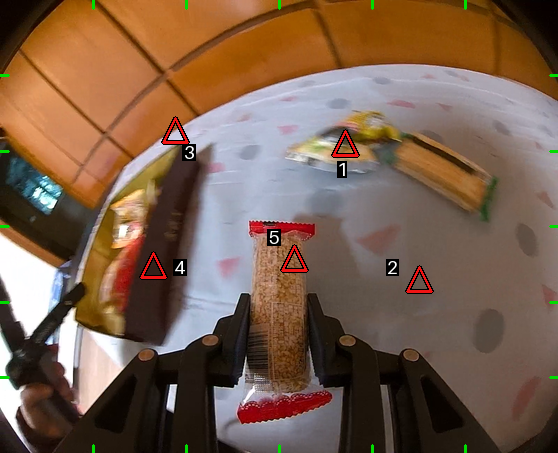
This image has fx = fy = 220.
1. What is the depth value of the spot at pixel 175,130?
Approximately 48.4 centimetres
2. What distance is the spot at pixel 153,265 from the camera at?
Approximately 19.1 centimetres
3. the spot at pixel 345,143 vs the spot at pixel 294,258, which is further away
The spot at pixel 345,143
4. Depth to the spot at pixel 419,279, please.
Approximately 12.3 centimetres
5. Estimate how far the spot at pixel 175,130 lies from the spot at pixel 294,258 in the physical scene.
Approximately 57.0 centimetres
